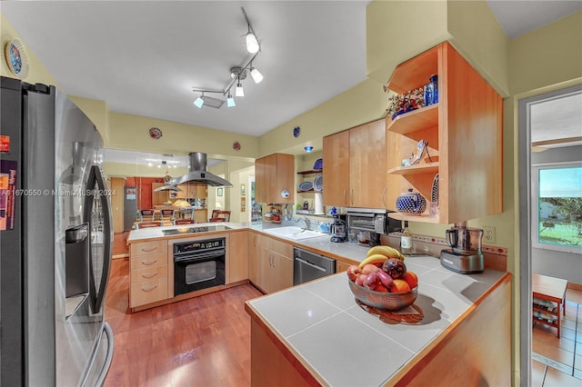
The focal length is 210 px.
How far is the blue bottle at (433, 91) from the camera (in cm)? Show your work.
Opposite edges: (433, 75), (434, 103)
True size ~ 14.5 cm
Size in pixels = sqrt((434 - 433)**2 + (103 - 75)**2) = 28 px
Distance = focal length * true size / size in pixels = 210 * 14.5 / 28 = 108.8 cm
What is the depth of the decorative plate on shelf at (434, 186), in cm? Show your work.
Opposite edges: (436, 174), (434, 203)
True size ~ 17.5 cm
Size in pixels = sqrt((436 - 434)**2 + (203 - 174)**2) = 29 px
Distance = focal length * true size / size in pixels = 210 * 17.5 / 29 = 126.7 cm
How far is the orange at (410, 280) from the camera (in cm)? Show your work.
Opposite edges: (406, 271), (416, 287)
True size ~ 8.0 cm
Size in pixels = sqrt((416 - 406)**2 + (287 - 271)**2) = 19 px
Distance = focal length * true size / size in pixels = 210 * 8.0 / 19 = 88.4 cm
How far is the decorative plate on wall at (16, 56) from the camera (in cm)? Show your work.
Opposite edges: (10, 39), (22, 79)
True size ~ 28.3 cm
Size in pixels = sqrt((22 - 10)**2 + (79 - 39)**2) = 42 px
Distance = focal length * true size / size in pixels = 210 * 28.3 / 42 = 141.5 cm
